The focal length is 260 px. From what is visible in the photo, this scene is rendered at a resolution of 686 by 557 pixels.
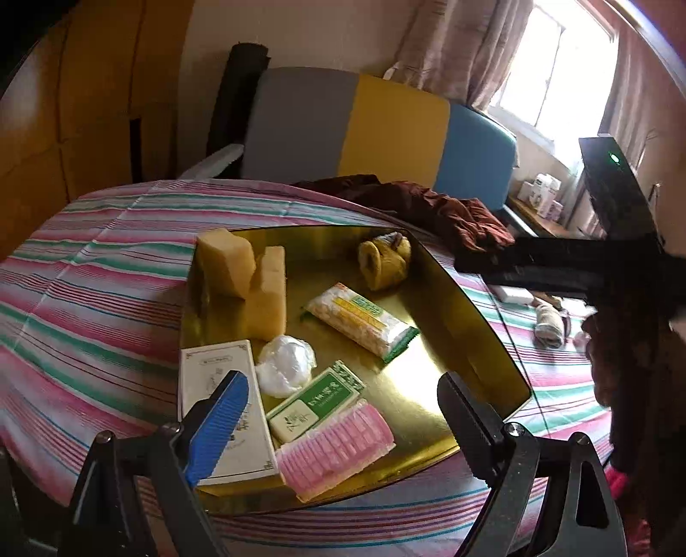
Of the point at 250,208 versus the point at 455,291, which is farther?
the point at 250,208

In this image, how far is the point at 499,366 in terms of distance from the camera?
221mm

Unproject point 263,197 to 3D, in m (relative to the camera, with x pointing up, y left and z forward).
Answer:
(0.195, 0.149, 0.459)

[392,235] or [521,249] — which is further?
[392,235]

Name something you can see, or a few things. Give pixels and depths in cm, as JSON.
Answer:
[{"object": "green-and-white box", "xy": [316, 401], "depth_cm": 16.8}, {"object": "white box", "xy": [202, 372], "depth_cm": 14.7}, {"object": "gold tray", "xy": [433, 300], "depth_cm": 31.2}, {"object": "white crumpled wad", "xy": [285, 363], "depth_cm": 17.7}, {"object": "pink packet", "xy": [336, 450], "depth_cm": 12.1}, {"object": "rolled yellow cloth", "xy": [384, 262], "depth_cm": 30.6}]

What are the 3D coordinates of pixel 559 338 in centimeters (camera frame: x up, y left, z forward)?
(-6.0, -34.0, 30.2)

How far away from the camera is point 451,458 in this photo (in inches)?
7.14

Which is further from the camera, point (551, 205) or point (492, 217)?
point (551, 205)

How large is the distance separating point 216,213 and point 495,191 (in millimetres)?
1076

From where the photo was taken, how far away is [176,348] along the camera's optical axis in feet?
0.691

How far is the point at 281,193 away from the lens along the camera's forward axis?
1.585 feet

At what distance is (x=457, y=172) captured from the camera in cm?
88.7

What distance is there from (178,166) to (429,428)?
5.069ft

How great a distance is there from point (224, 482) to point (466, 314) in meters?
0.267

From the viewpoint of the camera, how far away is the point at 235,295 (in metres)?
0.259

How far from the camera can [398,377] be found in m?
0.238

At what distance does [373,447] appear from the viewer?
0.123 metres

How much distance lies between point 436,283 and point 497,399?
153 mm
